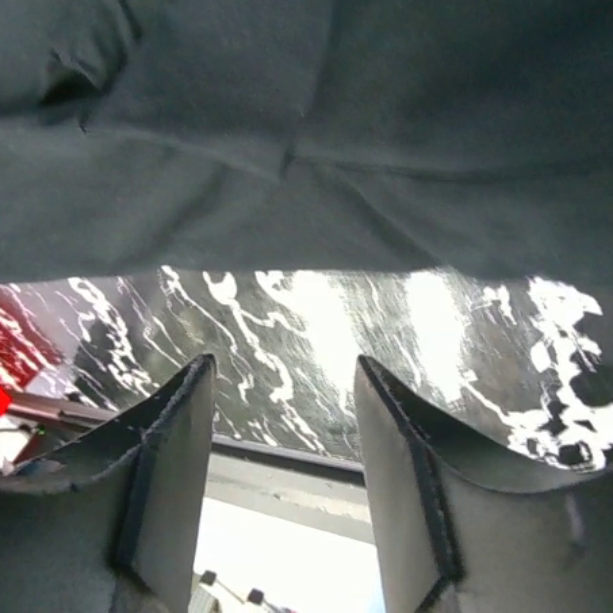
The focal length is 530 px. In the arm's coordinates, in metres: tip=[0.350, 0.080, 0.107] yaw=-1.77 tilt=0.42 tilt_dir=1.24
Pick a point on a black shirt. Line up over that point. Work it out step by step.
Black shirt: at (298, 112)
Going straight down, the gripper lands at: (369, 206)
Error right in the picture ≈ -0.027 m
Error up in the picture ≈ 0.034 m
Picture right, in the arm's axes = (cos(yaw), sin(yaw)) = (cos(-1.77), sin(-1.77)) = (-0.198, -0.980)
Picture up, in the arm's axes = (-sin(yaw), cos(yaw)) = (0.980, -0.198)
Move = error right * picture right + error up * picture up = -0.027 * (-0.198, -0.980) + 0.034 * (0.980, -0.198) = (0.039, 0.020) m
Target = tip + move = (0.350, 0.080) + (0.039, 0.020) = (0.389, 0.100) m
Length of the move = sqrt(0.039^2 + 0.020^2) = 0.044 m
Lined up before moving (within 0.02 m)? 0.044 >= 0.02, so no
